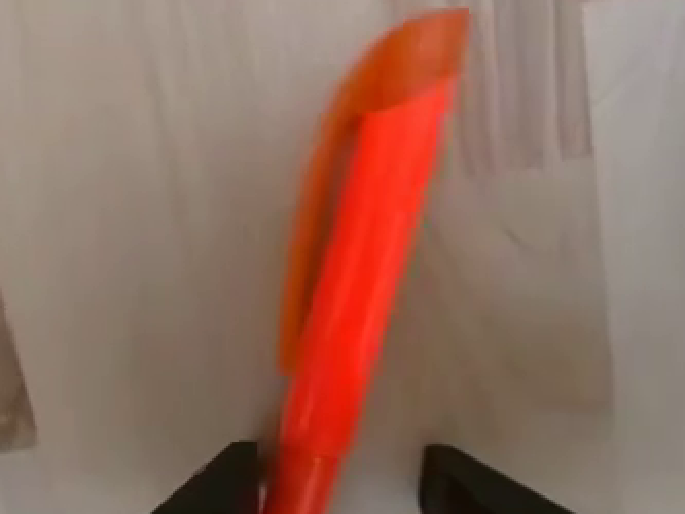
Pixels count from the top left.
how far the orange pen at column 350, row 290 from gripper fingers
Round it. Don't use digits.
three centimetres
